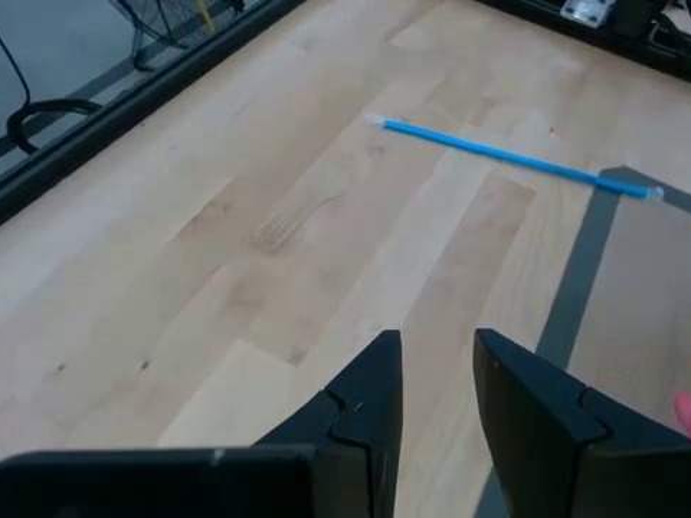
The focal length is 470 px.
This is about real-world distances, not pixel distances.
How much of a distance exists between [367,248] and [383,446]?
1.016 ft

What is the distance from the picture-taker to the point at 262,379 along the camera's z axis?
315 millimetres

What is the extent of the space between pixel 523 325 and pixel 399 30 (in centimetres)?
38.9

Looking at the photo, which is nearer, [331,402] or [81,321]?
[331,402]

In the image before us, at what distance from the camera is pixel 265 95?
0.47 meters

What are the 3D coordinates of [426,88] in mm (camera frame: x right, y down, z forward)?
(88, -182, 493)

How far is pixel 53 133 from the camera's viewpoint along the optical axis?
143.2cm

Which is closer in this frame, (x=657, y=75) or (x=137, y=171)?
(x=137, y=171)

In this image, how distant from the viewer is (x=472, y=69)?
515 millimetres

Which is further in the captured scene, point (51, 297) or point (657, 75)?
point (657, 75)

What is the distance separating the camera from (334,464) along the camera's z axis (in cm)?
4.2

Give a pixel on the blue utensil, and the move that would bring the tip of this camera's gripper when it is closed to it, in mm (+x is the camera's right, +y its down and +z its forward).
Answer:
(503, 154), offset (131, -121, 329)

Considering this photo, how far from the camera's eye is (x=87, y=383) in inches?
12.28

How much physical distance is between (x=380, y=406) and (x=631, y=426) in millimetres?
34

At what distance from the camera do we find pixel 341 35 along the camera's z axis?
53.9cm

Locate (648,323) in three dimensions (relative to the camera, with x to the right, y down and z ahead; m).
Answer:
(0.239, 0.050, 0.343)

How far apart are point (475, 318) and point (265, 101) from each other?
295 millimetres

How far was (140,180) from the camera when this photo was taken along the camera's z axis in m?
0.41
